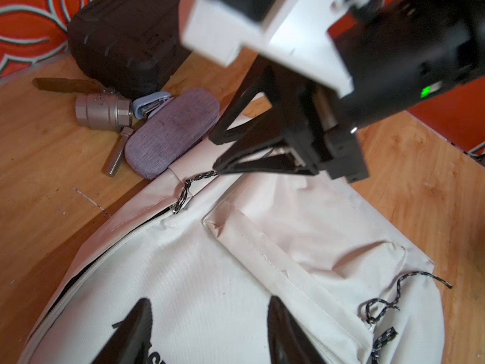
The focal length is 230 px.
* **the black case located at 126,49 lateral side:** Left.
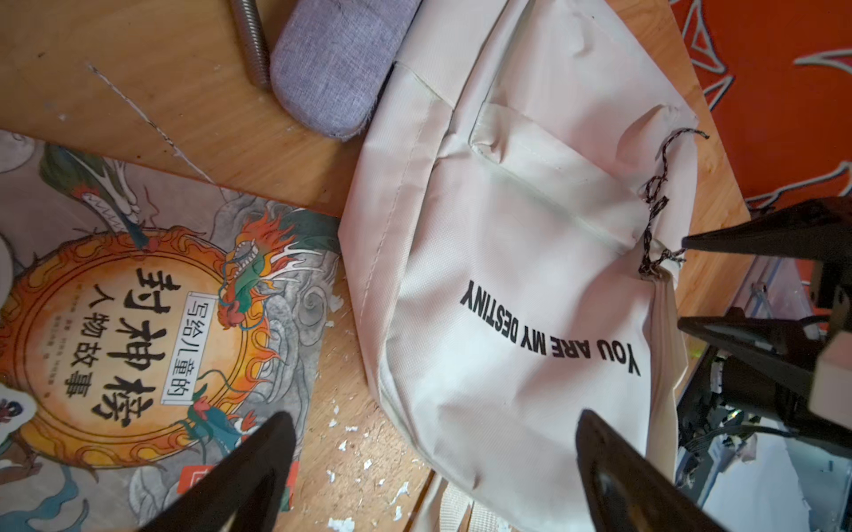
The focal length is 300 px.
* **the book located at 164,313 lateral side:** Left.
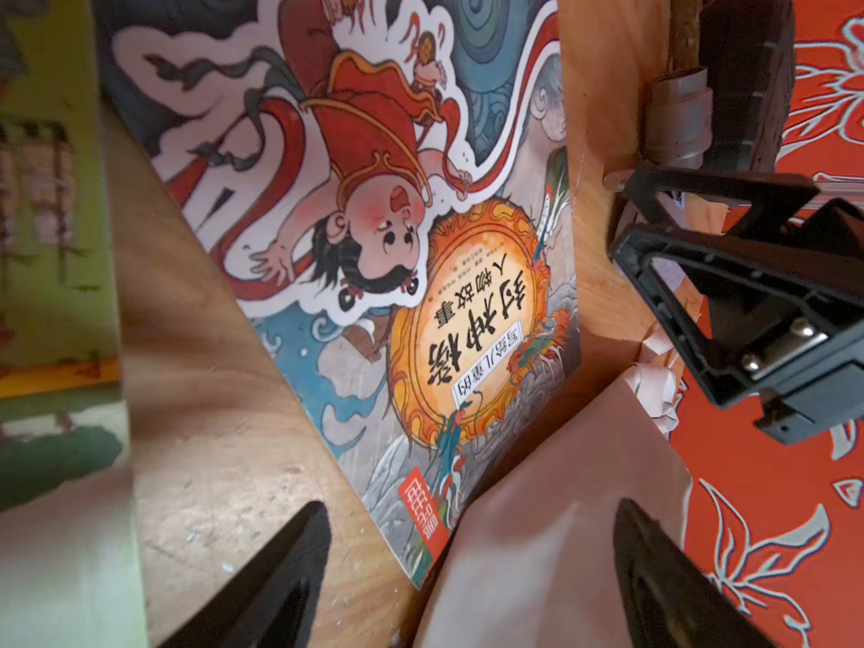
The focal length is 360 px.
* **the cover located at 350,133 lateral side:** Left.
